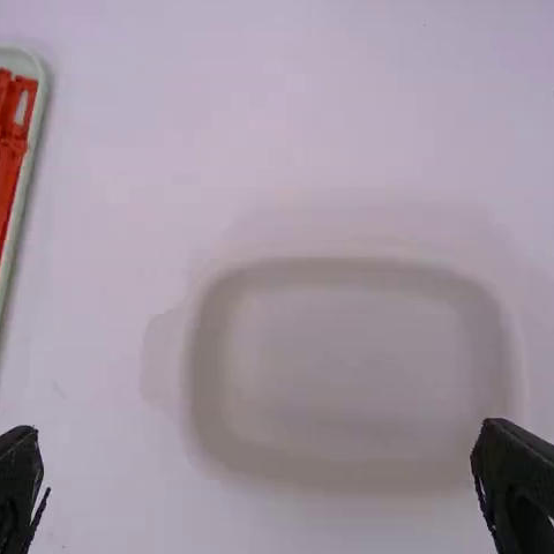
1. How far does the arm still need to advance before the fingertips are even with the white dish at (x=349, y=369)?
approximately 16.9 centimeters
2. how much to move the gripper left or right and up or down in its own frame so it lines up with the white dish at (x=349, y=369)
5.8 centimeters right, 10.6 centimeters down
